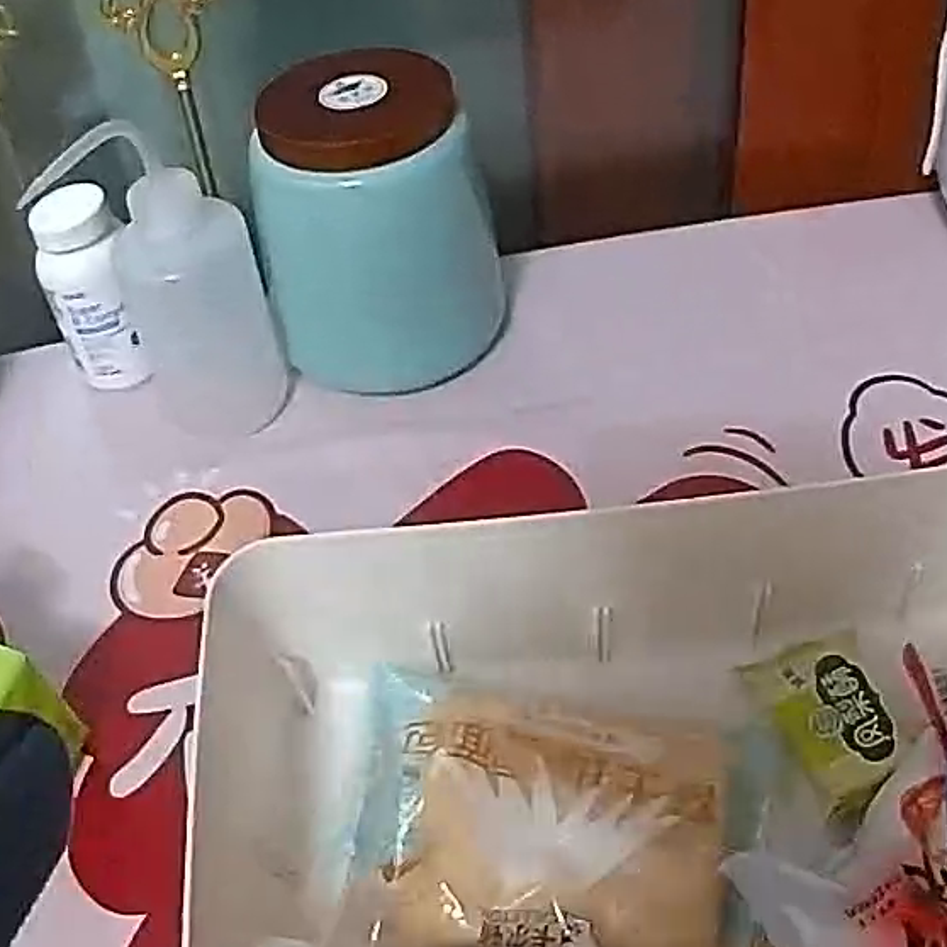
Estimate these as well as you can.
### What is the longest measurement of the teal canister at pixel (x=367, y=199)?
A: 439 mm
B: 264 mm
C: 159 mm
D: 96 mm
C

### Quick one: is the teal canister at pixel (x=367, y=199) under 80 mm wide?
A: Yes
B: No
B

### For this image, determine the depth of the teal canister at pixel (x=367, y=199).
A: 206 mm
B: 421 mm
B

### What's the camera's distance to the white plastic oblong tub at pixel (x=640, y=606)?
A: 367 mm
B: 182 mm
A

